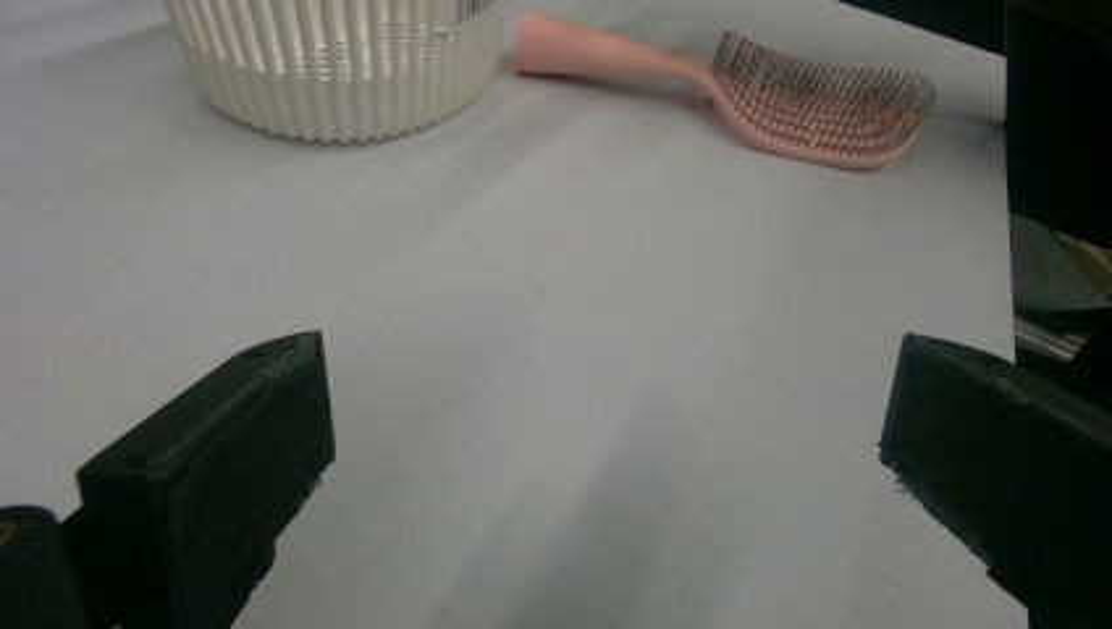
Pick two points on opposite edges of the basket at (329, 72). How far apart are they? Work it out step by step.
Actual size ≈ 12.8 cm
Edges: (192, 70), (494, 70)
Size in pixels = 494 - 192 = 302 px
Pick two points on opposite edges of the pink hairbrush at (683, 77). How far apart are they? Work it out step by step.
Actual size ≈ 22.6 cm
Edges: (518, 40), (917, 130)
Size in pixels = √((917 - 518)² + (130 - 40)²) = 409 px
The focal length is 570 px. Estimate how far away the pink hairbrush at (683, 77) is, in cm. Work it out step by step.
Depth = focal length · actual size / size in pixels = 570 · 22.6 / 409 = 31.5 cm
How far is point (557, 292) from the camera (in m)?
0.211
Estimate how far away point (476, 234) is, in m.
0.224
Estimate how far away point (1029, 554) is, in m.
0.066
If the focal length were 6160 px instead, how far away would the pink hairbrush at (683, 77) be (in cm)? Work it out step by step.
Depth = focal length · actual size / size in pixels = 6160 · 22.6 / 409 = 340.4 cm
